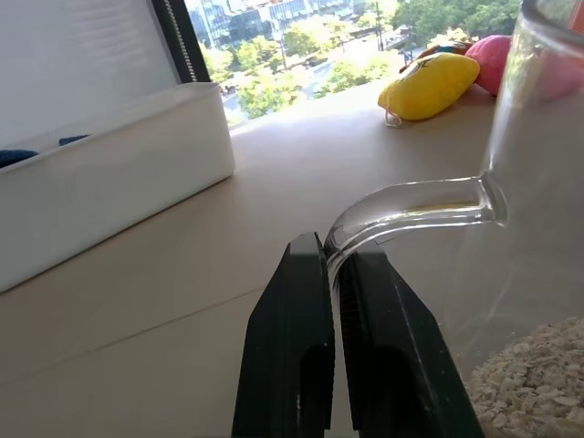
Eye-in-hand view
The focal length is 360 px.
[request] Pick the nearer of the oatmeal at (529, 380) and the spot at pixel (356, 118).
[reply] The oatmeal at (529, 380).
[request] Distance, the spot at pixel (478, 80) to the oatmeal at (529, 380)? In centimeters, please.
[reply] 35.2 cm.
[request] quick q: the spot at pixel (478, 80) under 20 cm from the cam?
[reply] No.
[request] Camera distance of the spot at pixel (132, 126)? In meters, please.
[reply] 0.272 m.
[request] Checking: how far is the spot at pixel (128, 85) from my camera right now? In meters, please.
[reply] 0.582 m.
